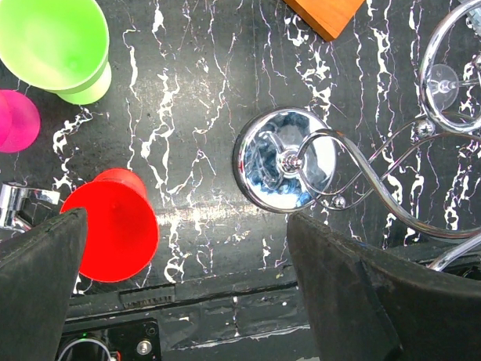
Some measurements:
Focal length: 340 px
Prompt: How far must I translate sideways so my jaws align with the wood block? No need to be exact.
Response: The side-to-side move that centers the gripper on the wood block is 178 millimetres right.

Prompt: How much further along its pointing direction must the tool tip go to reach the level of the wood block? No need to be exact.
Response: The approach-axis offset between the TCP and the wood block is 373 millimetres.

